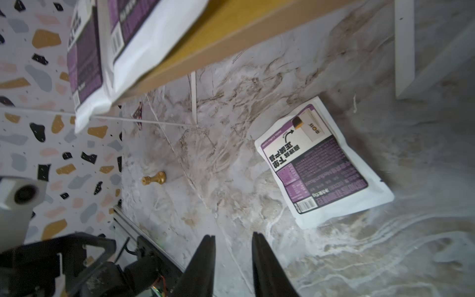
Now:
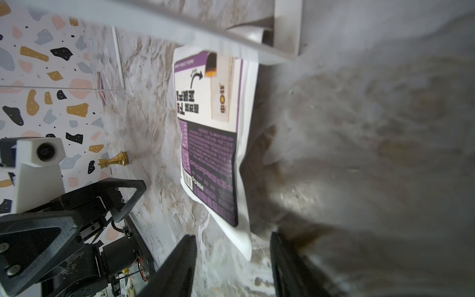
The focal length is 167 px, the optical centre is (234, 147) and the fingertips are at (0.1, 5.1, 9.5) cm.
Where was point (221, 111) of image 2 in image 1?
[317, 133]
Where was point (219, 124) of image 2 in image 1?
[319, 139]
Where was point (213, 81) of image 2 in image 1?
[303, 126]
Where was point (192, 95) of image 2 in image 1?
[289, 144]
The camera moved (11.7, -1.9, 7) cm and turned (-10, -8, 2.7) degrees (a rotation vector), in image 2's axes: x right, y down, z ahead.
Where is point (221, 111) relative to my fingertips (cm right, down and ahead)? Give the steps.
In image 1: (317, 133)
Lens distortion: small
Without the rotation = (317, 133) rotated by (10, 8, -2.7) degrees = (351, 95)
Disparity in x = 351 - 221 = 130 px
Pixels from centre = 351 - 234 = 117 px
Depth = (focal length * move right - pixels from centre * move ahead) / disparity = (167 * 11.7 - 117 * 7) / 130 = (1953.9 - 819) / 130 = 1134.9 / 130 = 8.7 cm
Right of the camera ≈ -0.7 cm
Down from the camera ≈ -1.7 cm
From the fingertips = (right, down, depth) - fingertips = (-0.7, -1.7, 8.7) - (0.1, 5.1, 9.5) = (-0.8, -6.8, -0.8) cm
Between the fingers? no
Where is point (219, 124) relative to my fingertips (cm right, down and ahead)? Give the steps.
In image 1: (319, 139)
Lens distortion: small
Without the rotation = (319, 139) rotated by (10, 8, -2.7) degrees = (353, 102)
Disparity in x = 353 - 219 = 134 px
Pixels from centre = 353 - 234 = 119 px
Depth = (focal length * move right - pixels from centre * move ahead) / disparity = (167 * 11.7 - 119 * 7) / 134 = (1953.9 - 833) / 134 = 1120.9 / 134 = 8.4 cm
Right of the camera = (x - centre x) * depth / focal length = (219 - 234) * 8.4 / 167 = -0.8 cm
Down from the camera = (y - centre y) * depth / focal length = (124 - 147) * 8.4 / 167 = -1.2 cm
From the fingertips = (right, down, depth) - fingertips = (-0.8, -1.2, 8.4) - (0.1, 5.1, 9.5) = (-0.9, -6.3, -1.1) cm
Between the fingers? no
